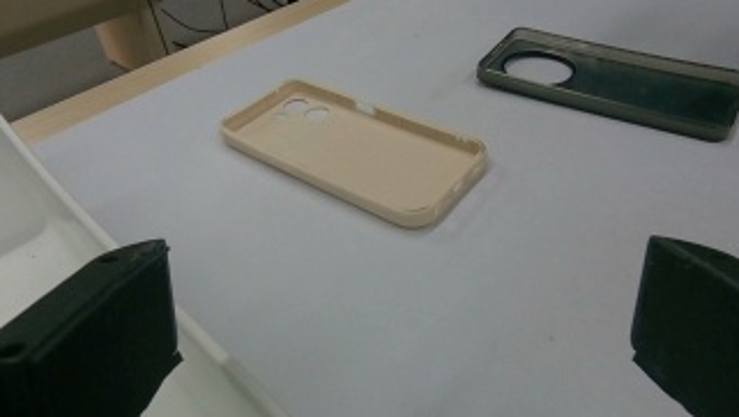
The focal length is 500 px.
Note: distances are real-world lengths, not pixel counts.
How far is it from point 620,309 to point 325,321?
0.132 metres

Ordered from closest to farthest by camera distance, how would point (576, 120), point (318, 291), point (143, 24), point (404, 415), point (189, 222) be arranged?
point (404, 415)
point (318, 291)
point (189, 222)
point (576, 120)
point (143, 24)

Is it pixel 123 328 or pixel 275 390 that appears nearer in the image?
pixel 123 328

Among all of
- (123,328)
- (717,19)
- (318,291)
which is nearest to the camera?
(123,328)

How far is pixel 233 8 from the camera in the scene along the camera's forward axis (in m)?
2.084

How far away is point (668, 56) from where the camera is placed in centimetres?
39.2

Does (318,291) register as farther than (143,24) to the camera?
No

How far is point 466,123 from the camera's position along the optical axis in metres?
0.342

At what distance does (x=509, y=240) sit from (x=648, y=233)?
0.071m

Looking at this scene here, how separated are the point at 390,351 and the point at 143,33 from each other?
5.738ft

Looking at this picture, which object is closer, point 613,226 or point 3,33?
point 613,226

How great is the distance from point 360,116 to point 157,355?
0.286 m

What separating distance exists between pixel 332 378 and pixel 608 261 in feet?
0.475

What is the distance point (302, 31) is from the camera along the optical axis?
1.566 ft

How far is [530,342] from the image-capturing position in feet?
0.696

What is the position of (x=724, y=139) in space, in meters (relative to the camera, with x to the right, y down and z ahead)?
(0.218, -0.042, 0.309)

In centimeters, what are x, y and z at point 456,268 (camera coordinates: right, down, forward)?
(4.3, 3.0, 24.5)

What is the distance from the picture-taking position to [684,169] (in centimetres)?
29.2

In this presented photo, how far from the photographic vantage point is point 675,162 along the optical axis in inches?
11.72

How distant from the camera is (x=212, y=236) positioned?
10.72 inches

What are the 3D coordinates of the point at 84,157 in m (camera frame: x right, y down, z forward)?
(-0.196, -0.035, 0.339)

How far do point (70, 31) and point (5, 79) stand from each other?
32.40 inches

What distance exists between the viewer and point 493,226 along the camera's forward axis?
0.266m
